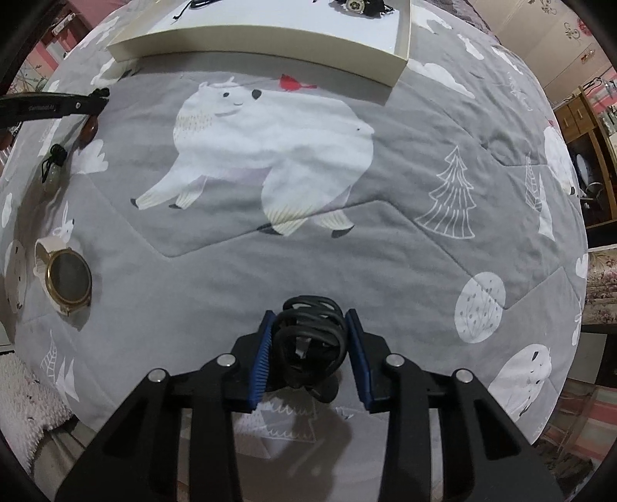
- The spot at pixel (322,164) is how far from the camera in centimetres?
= 14.3
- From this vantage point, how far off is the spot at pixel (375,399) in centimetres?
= 6.2
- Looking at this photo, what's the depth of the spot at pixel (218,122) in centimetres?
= 14.1
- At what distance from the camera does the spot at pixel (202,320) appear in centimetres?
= 12.7
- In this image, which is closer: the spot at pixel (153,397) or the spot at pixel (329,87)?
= spot at pixel (153,397)
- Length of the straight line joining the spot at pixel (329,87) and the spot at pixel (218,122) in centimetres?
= 8.8
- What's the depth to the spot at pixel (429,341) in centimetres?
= 13.5
